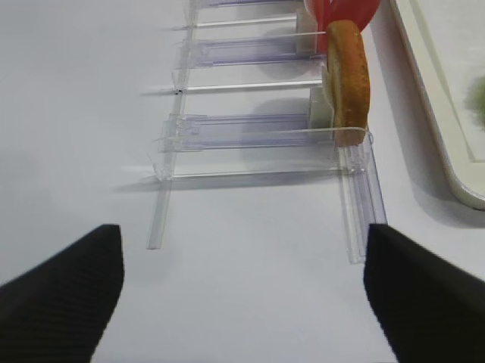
Does pointing the jaws straight at the brown bun at column 348, row 79 require an upward or a downward shift in the gripper camera image?
Answer:
Up, in its own frame.
Compared with the jaws, is the brown bun at column 348, row 79 on the left or the right?
Answer:
That's right.
Teleop check — nudging the hand 0.098 meters forward, would it still be short of the brown bun at column 348, row 79?
Answer:
yes
